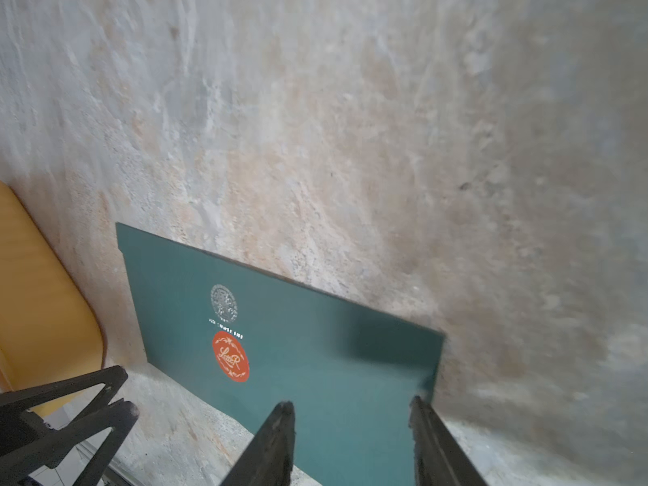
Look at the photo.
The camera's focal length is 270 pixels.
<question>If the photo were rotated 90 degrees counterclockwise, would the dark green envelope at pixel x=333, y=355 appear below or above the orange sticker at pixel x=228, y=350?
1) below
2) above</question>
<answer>2</answer>
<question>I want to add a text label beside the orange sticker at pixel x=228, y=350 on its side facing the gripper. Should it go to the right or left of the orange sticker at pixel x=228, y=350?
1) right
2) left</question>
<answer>1</answer>
